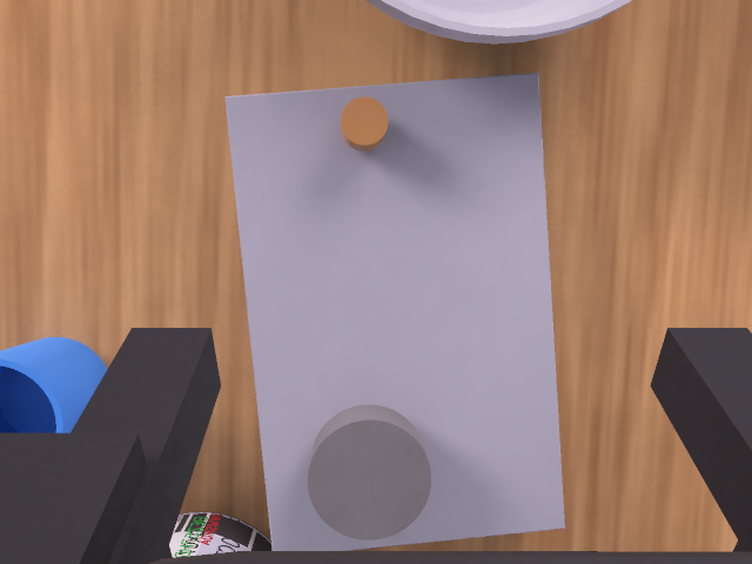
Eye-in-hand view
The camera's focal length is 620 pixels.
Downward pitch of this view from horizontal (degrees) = 84 degrees
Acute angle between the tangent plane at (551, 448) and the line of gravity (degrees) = 90 degrees
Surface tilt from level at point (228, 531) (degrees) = 90 degrees
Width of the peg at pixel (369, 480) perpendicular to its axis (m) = 0.036 meters
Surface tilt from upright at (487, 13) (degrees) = 46 degrees
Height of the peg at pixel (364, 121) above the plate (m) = 0.014 meters
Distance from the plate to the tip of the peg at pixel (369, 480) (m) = 0.016 meters
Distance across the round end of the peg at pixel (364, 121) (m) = 0.013 meters
